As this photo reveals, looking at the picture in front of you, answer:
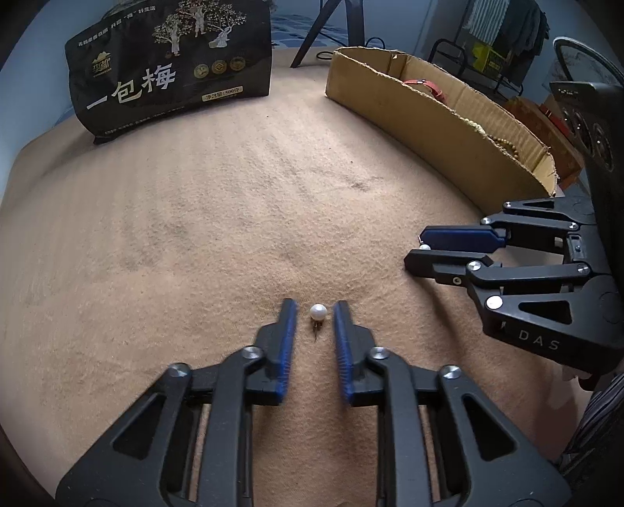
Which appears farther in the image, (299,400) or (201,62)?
(201,62)

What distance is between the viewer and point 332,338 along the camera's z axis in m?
0.115

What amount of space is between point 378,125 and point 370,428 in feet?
0.818

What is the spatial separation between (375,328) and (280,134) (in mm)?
170

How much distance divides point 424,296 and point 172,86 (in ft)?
0.963

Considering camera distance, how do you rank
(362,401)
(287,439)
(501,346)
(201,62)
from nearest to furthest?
(362,401), (287,439), (501,346), (201,62)

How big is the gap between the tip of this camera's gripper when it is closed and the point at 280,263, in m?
0.031

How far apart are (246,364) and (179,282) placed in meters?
0.074

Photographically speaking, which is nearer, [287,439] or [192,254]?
[287,439]

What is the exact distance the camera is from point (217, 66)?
0.596 feet

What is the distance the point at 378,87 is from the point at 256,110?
0.396ft

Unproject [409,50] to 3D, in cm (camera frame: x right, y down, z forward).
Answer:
(81.4, -165.0, 140.0)

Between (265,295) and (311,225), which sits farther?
(311,225)

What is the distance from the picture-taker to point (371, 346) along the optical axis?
0.275 ft

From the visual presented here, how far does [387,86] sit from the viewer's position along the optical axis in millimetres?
168

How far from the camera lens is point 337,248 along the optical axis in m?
0.142

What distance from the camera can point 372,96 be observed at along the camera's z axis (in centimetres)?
19.1

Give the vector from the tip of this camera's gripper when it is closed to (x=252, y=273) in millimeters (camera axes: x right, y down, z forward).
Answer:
(-32, -20, -2)

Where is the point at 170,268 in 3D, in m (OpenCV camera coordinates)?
(-0.083, 0.013, 0.123)

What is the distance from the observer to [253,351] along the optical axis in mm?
78

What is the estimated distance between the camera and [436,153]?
0.591 feet

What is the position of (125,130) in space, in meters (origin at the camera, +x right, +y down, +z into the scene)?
(-0.214, -0.133, 0.188)

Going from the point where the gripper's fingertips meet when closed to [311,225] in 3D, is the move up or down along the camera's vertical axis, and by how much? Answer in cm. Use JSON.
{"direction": "up", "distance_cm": 4.7}

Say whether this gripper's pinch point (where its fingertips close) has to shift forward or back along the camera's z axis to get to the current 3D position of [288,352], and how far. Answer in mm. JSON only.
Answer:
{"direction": "back", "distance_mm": 48}

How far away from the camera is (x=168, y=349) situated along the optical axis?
0.329 feet

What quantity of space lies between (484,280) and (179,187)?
0.196 m

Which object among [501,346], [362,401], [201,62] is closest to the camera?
[362,401]
